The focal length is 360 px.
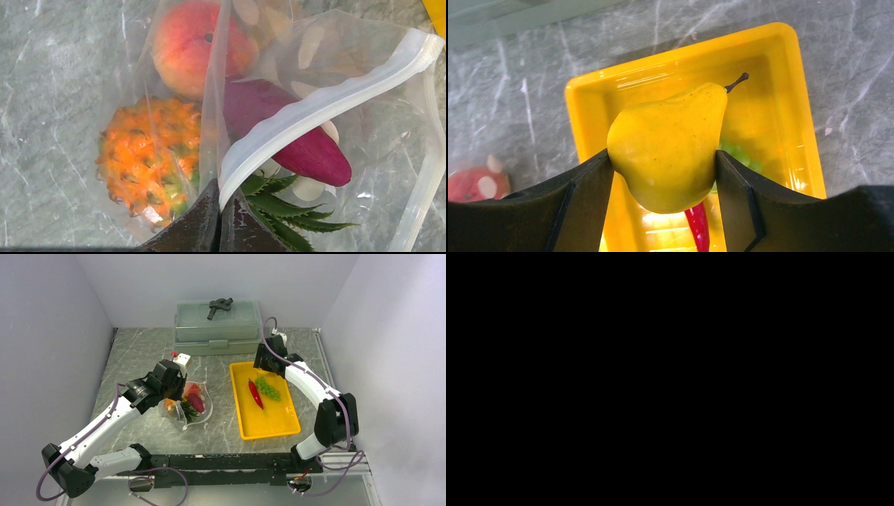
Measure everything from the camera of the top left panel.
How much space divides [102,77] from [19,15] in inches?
3.66

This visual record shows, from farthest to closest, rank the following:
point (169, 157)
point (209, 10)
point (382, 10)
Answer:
point (382, 10)
point (209, 10)
point (169, 157)

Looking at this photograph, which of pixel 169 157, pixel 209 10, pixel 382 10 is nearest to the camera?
pixel 169 157

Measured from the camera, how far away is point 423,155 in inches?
13.15

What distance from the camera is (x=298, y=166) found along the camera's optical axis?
0.784 ft

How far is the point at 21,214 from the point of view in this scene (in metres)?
0.344

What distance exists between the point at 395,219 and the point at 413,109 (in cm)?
10.9

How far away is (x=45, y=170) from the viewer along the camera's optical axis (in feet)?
1.122

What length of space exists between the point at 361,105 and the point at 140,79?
0.687ft

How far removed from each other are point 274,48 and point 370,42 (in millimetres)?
91

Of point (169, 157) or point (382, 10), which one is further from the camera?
point (382, 10)

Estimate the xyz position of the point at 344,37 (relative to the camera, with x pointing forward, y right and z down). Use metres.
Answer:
(0.326, 0.112, -0.081)

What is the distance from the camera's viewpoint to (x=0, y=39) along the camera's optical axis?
1.109 feet

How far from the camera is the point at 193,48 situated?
0.265m

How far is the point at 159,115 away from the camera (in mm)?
256

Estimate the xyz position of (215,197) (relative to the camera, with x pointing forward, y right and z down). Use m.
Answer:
(0.118, -0.002, 0.024)

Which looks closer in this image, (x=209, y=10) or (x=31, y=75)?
(x=209, y=10)

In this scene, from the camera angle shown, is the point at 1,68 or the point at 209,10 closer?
the point at 209,10

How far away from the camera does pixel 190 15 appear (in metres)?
0.271

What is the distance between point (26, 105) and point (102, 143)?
131 millimetres

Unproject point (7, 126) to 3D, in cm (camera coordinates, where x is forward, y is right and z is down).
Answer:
(34.1, -20.1, 0.1)

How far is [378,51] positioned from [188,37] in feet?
0.578

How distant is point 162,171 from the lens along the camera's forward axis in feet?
0.790
